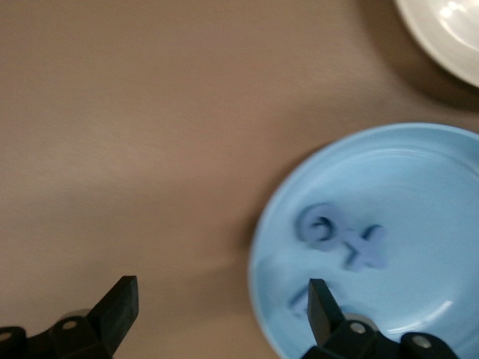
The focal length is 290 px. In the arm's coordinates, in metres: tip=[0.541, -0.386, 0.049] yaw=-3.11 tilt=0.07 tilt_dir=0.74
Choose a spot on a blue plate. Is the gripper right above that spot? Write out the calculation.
Blue plate: at (403, 177)
Going straight down, the gripper lands at: (232, 255)
Offset right in the image ≈ 0.120 m
Offset up in the image ≈ 0.058 m
Image right, in the arm's axes = (cos(yaw), sin(yaw)) = (cos(-3.11), sin(-3.11)) = (-1.000, -0.032)
Image up, in the arm's axes = (-sin(yaw), cos(yaw)) = (0.032, -1.000)
Move = offset right * image right + offset up * image up = 0.120 * (-1.000, -0.032) + 0.058 * (0.032, -1.000) = (-0.118, -0.062) m
New position = tip + move = (0.541, -0.386) + (-0.118, -0.062) = (0.423, -0.448) m
Distance to move = sqrt((-0.118)^2 + (-0.062)^2) = 0.133 m
Lined up (within 0.02 m)? 0.133 >= 0.02, so no
